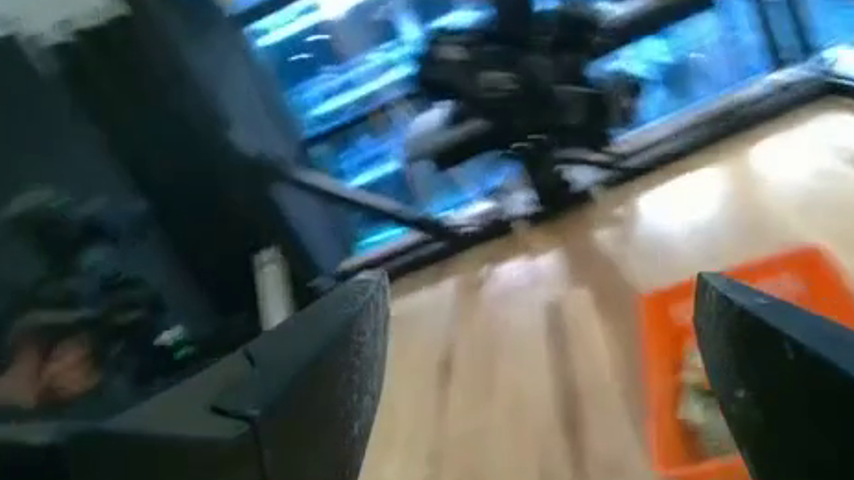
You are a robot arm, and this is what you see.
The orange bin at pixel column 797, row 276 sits 0.359 metres from the camera.
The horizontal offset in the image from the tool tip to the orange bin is 0.176 metres right.
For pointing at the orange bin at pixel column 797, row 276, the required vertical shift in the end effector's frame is down.
